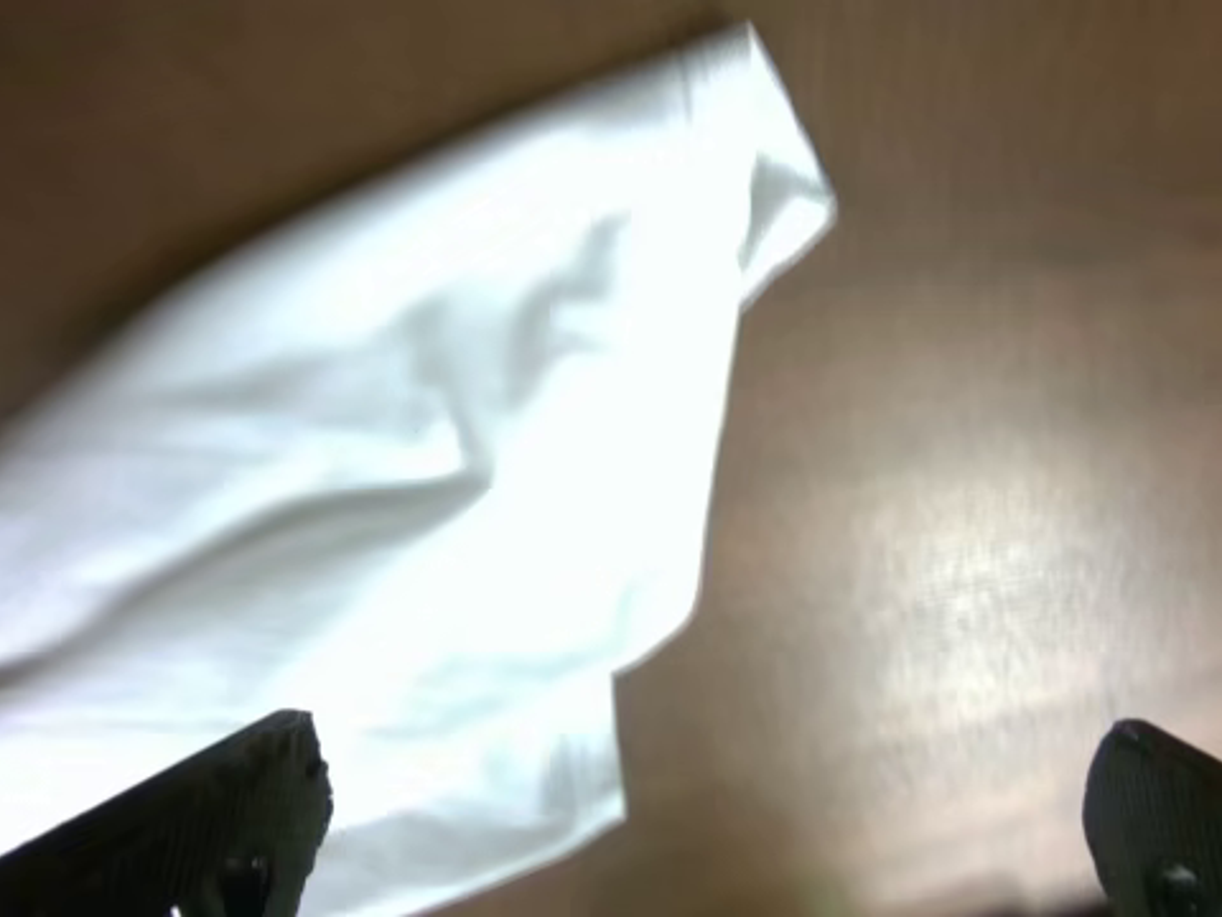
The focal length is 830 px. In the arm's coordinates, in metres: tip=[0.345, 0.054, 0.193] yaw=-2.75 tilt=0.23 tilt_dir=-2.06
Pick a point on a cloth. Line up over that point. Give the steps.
Cloth: pixel (342, 510)
Spot straight below the gripper: (604, 399)
Error right in the picture ≈ -0.089 m
Error up in the picture ≈ -0.036 m
Picture right, in the arm's axes = (cos(yaw), sin(yaw)) = (cos(-2.75), sin(-2.75)) = (-0.924, -0.382)
Picture up, in the arm's axes = (-sin(yaw), cos(yaw)) = (0.382, -0.924)
Move = error right · picture right + error up · picture up = -0.089 · (-0.924, -0.382) + (-0.036) · (0.382, -0.924) = (0.068, 0.067) m
Target = tip + move = (0.345, 0.054) + (0.068, 0.067) = (0.413, 0.121) m
Distance to move = √(0.068² + 0.067²) = 0.095 m
Lined up already (within 0.02 m)? 0.095 ≥ 0.02, so no
